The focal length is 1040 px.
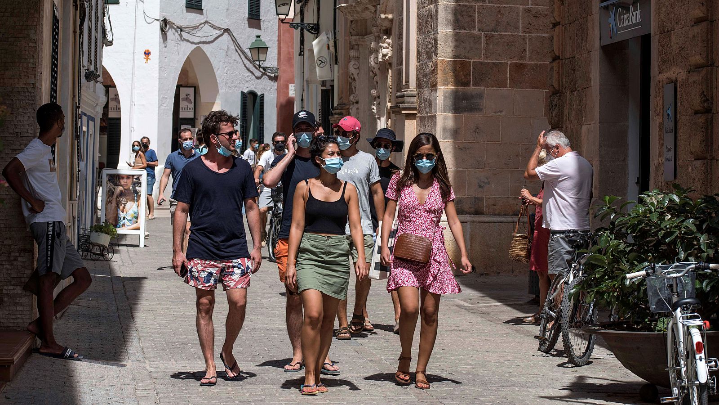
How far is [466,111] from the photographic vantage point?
13922 millimetres

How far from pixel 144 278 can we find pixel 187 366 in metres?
5.63

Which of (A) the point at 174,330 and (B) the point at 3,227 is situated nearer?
(B) the point at 3,227

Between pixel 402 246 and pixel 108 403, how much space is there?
213 centimetres

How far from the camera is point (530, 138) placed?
1430 centimetres

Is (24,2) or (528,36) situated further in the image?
(528,36)

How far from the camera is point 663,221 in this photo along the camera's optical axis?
6469 millimetres

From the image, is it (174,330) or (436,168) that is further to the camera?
(174,330)

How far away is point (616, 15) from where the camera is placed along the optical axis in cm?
1095

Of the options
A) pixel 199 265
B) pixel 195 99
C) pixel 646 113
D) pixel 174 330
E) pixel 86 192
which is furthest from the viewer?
pixel 195 99

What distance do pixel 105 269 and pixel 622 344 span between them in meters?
8.98

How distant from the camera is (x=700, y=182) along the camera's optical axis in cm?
898

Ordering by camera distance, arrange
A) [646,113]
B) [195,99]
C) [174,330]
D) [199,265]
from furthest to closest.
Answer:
[195,99] → [646,113] → [174,330] → [199,265]

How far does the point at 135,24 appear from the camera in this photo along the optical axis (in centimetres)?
3156

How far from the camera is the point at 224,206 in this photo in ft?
22.3

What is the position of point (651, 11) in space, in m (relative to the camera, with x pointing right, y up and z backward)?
(2.83, 1.85, -10.02)

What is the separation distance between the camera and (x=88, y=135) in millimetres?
13469

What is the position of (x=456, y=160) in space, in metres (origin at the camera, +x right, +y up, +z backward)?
(1.30, 0.56, -13.91)

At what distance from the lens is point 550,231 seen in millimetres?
9055

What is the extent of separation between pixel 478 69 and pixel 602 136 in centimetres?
315

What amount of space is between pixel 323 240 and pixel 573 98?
604cm

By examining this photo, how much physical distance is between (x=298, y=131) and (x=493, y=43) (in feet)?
22.9

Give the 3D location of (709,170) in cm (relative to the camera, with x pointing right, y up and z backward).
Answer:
(301, 28, -891)
